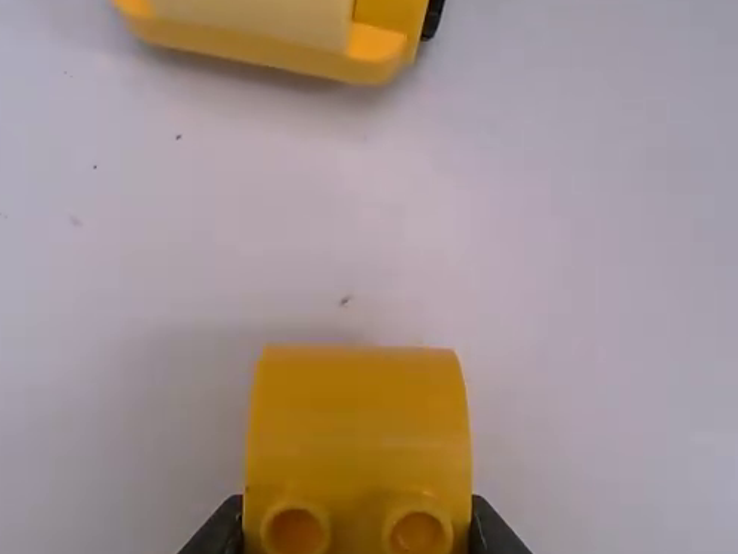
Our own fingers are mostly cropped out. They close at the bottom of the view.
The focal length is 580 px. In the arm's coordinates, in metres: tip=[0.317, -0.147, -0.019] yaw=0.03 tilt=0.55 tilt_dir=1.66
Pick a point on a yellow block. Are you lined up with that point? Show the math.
Yellow block: pixel (357, 435)
Going straight down, the gripper lands at: (349, 529)
Offset right in the image ≈ 0.002 m
Offset up in the image ≈ 0.017 m
Image right, in the arm's axes = (cos(yaw), sin(yaw)) = (cos(0.03), sin(0.03)) = (1.000, 0.030)
Image up, in the arm's axes = (-sin(yaw), cos(yaw)) = (-0.030, 1.000)
Move = offset right · image right + offset up · image up = 0.002 · (1.000, 0.030) + 0.017 · (-0.030, 1.000) = (0.001, 0.017) m
New position = tip + move = (0.317, -0.147) + (0.001, 0.017) = (0.318, -0.130) m
Length of the move = √(0.001² + 0.017²) = 0.017 m
Lined up (within 0.02 m)? 0.017 < 0.02, so yes
